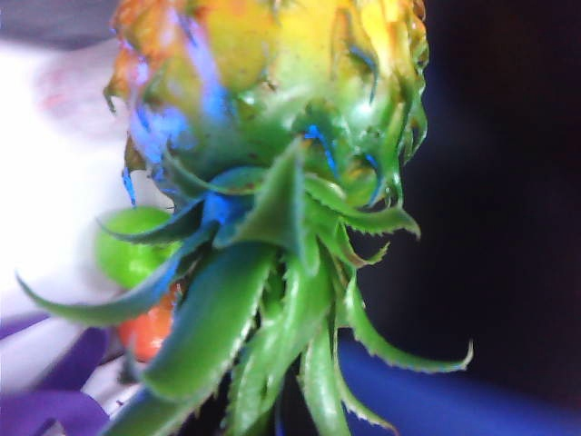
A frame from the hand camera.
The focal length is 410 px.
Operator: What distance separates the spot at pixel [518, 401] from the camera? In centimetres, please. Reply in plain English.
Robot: The distance from the camera to the spot at pixel [518, 401] is 35 centimetres.
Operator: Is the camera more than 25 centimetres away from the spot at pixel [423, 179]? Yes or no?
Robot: Yes
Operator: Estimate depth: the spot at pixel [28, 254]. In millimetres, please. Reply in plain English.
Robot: From the lens, the spot at pixel [28, 254] is about 349 millimetres away.
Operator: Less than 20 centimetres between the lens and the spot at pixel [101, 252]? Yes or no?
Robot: No
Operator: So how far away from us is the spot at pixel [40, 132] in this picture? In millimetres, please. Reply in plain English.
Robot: From where the picture was taken, the spot at pixel [40, 132] is about 343 millimetres away.
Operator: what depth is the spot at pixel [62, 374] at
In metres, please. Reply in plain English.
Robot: The z-distance from the camera to the spot at pixel [62, 374] is 0.37 metres.
